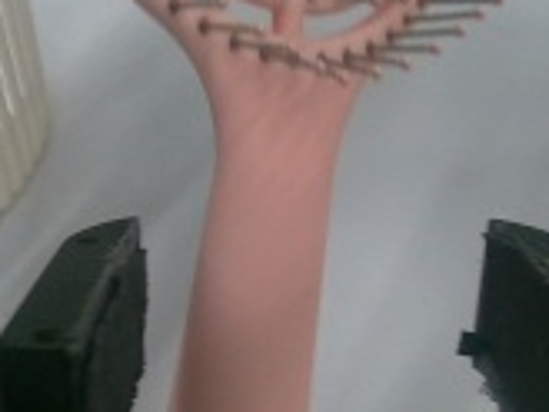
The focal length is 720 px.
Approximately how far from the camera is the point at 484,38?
308 mm

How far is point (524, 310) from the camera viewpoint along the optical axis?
89mm

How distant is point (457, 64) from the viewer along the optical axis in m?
0.29

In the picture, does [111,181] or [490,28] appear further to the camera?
[490,28]

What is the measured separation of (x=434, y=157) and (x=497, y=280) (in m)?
0.17

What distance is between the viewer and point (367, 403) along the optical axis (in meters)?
0.19

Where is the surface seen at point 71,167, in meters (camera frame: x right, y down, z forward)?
(-0.071, -0.013, 0.249)

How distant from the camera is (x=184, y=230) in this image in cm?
23.1

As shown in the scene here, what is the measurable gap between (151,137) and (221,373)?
0.17 metres

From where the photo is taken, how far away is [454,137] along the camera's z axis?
0.27 metres

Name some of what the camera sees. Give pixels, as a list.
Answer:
- hairbrush [251, 244]

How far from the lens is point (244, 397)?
0.11 metres

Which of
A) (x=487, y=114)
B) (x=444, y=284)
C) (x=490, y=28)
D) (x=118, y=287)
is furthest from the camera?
(x=490, y=28)

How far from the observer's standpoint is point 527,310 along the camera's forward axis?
8.8cm

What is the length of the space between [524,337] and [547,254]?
0.01 meters

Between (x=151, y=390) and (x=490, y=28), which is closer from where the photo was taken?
(x=151, y=390)

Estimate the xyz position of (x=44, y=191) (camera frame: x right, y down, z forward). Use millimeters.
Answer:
(-77, -5, 241)

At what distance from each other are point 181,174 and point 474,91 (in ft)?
0.39
